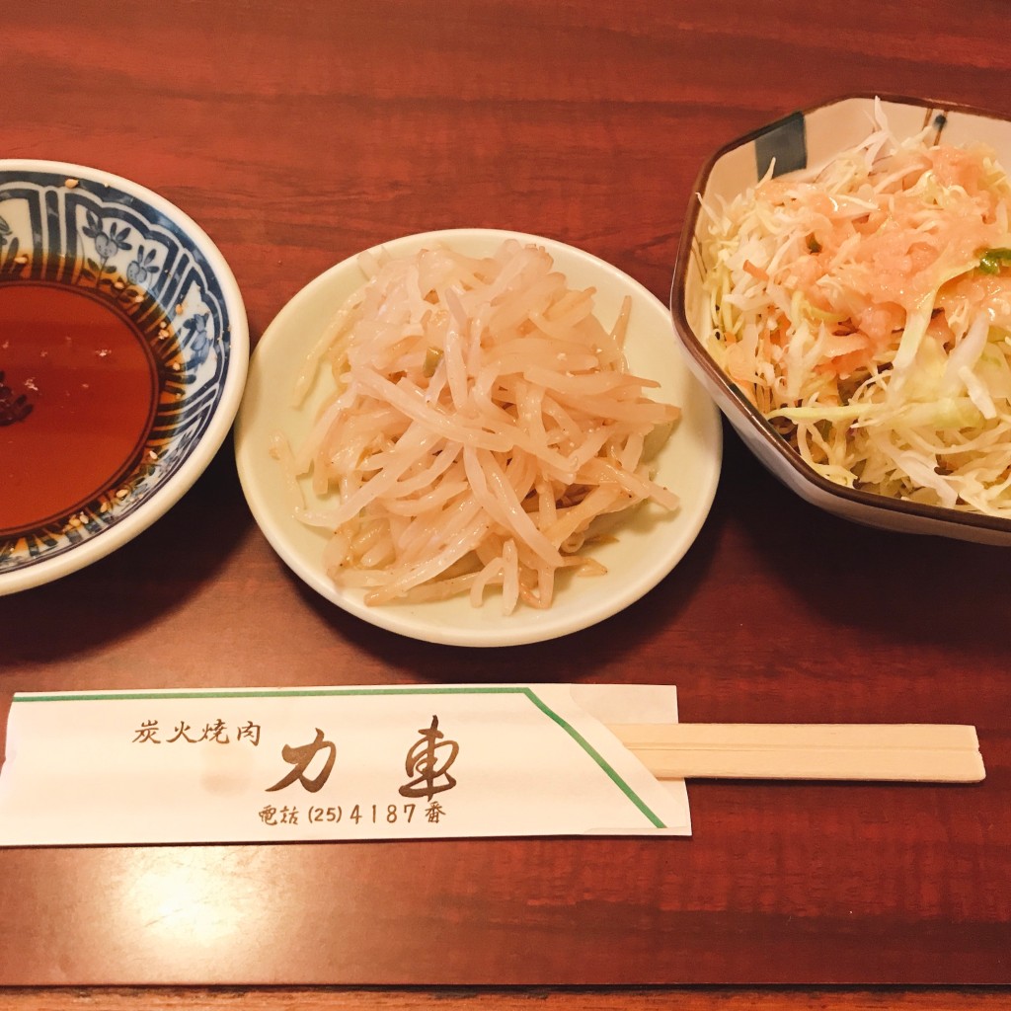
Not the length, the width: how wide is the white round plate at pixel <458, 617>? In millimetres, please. 108 mm
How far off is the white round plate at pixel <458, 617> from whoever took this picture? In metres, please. 0.256 m
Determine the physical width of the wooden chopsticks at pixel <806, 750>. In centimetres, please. 1.1 cm
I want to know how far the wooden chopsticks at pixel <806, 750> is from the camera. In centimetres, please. 25.1 cm
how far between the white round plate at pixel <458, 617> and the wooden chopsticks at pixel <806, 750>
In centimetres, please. 7.7 cm
